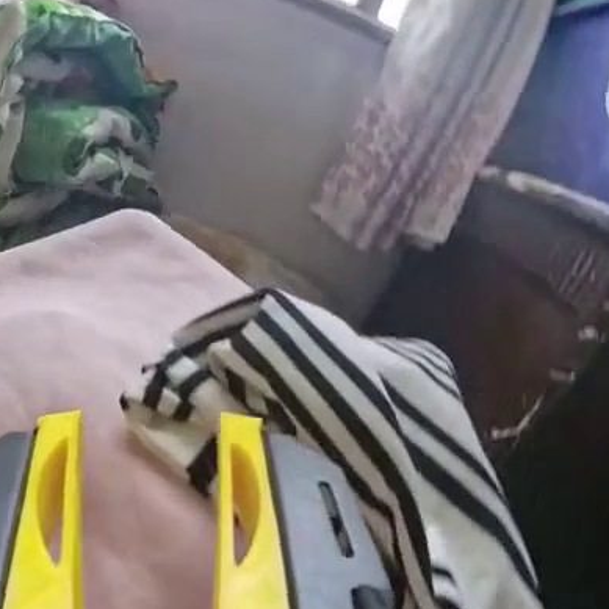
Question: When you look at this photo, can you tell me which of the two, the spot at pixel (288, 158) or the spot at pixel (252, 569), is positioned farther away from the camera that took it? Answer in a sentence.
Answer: The spot at pixel (288, 158) sits farther back.

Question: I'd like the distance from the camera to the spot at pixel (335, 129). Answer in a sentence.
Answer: I'd estimate 123 centimetres.

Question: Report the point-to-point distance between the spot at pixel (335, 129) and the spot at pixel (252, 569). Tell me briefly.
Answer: Best guess: 128 centimetres.

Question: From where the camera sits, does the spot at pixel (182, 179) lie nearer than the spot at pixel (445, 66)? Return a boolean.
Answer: False

